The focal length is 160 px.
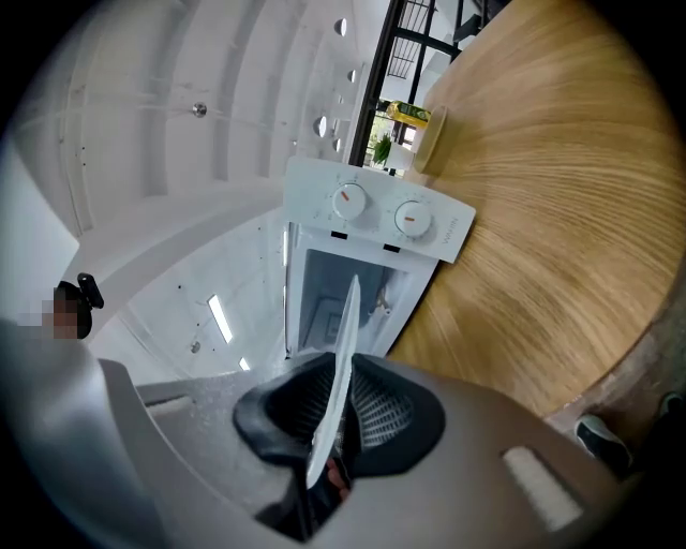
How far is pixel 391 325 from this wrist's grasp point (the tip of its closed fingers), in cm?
22.8

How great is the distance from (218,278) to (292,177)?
12.629 feet

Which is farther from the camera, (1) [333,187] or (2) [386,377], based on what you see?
(1) [333,187]

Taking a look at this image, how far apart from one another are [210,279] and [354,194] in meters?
3.794

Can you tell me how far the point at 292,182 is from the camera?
0.563ft

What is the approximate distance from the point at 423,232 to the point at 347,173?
11.0cm

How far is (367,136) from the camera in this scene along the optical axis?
0.679 m

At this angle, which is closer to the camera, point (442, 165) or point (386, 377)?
point (386, 377)

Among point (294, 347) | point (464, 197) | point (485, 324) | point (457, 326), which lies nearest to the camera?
point (485, 324)

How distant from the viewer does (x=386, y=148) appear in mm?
495

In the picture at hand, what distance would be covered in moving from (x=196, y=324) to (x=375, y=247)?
3888mm

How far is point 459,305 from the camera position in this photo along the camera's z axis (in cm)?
18.7

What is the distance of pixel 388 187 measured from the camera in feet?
0.546

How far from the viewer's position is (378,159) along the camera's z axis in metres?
0.541

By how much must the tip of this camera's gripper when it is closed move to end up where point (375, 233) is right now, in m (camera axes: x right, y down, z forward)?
(0.046, -0.102, 0.087)

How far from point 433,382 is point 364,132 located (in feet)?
3.198

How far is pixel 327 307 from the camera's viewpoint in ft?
1.882

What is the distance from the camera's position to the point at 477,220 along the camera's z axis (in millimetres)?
177

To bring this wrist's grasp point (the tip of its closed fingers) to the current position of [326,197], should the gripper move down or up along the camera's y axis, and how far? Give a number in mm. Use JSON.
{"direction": "up", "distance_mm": 141}

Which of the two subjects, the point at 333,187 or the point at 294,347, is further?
the point at 294,347

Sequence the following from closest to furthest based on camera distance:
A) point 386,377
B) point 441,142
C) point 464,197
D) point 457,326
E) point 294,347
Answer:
point 386,377
point 457,326
point 464,197
point 441,142
point 294,347

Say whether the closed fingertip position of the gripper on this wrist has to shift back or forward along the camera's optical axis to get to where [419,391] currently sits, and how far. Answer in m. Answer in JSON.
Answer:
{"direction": "back", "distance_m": 0.049}

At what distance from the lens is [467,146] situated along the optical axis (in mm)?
196

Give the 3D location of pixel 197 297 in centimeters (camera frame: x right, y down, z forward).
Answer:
(-284.9, 48.2, 249.9)

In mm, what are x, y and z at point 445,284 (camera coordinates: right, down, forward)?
(159, 19, 229)

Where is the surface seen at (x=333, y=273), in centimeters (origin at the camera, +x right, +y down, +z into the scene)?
(-3.5, 0.4, 55.9)

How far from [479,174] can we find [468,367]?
0.259 m
